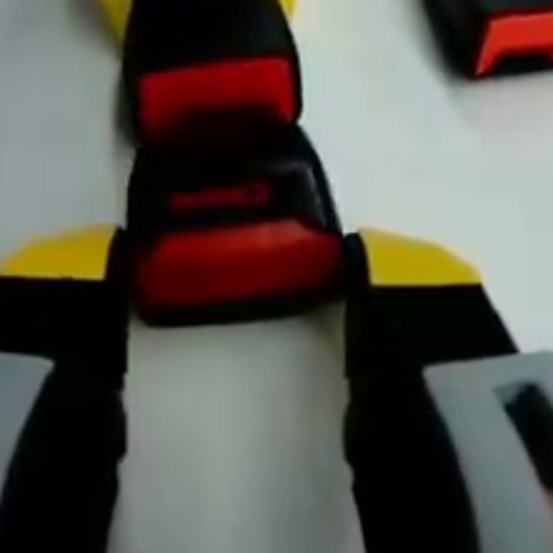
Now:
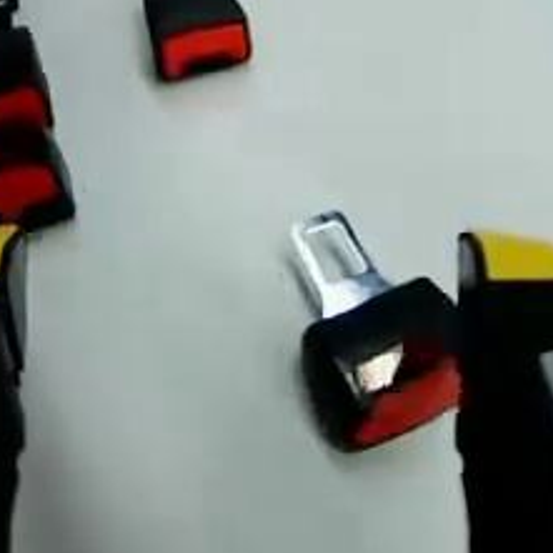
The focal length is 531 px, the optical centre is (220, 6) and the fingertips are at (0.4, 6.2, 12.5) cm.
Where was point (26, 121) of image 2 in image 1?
[266, 107]
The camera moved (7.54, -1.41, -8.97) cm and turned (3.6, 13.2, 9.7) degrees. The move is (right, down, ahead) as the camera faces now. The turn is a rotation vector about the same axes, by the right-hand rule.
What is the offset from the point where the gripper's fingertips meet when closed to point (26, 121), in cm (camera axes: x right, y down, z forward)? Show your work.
Same point in image 1: (266, 107)
Lens distortion: too large to triangulate
Depth by eye ≈ 22.7 cm
Right of the camera ≈ -8.9 cm
Down from the camera ≈ 5.2 cm
From the fingertips = (right, down, depth) - fingertips = (-8.9, 5.2, 22.7) - (0.4, 6.2, 12.5) = (-9.3, -1.0, 10.2) cm
Between the fingers? no
